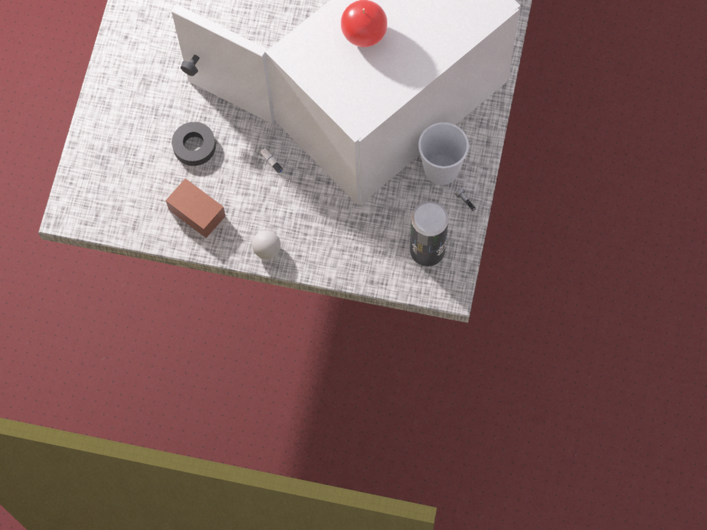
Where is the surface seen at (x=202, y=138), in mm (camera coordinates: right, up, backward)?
(-232, 195, -2516)

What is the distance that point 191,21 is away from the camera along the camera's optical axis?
92.21 inches

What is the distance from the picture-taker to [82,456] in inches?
82.37

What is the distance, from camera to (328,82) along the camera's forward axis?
90.73 inches

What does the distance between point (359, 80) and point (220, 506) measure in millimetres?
623

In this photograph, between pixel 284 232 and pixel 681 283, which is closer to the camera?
pixel 284 232

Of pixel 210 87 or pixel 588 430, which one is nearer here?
pixel 210 87

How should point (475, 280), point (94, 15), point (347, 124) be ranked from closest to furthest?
point (347, 124)
point (475, 280)
point (94, 15)

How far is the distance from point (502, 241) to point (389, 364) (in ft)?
1.092

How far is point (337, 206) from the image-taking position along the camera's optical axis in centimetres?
248.4

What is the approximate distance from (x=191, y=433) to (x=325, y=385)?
0.881 ft

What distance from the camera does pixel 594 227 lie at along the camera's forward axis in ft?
10.452

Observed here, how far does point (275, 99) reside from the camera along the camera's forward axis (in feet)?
8.040

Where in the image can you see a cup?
(442, 152)

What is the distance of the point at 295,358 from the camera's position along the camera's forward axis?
3102 mm

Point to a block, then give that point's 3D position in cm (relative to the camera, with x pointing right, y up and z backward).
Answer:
(195,207), at (-23.7, 8.6, -244.6)

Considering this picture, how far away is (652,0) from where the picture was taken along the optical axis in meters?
3.356

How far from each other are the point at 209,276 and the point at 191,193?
0.722 m

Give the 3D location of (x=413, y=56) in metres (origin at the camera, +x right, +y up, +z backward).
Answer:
(0.085, 0.296, -2.316)
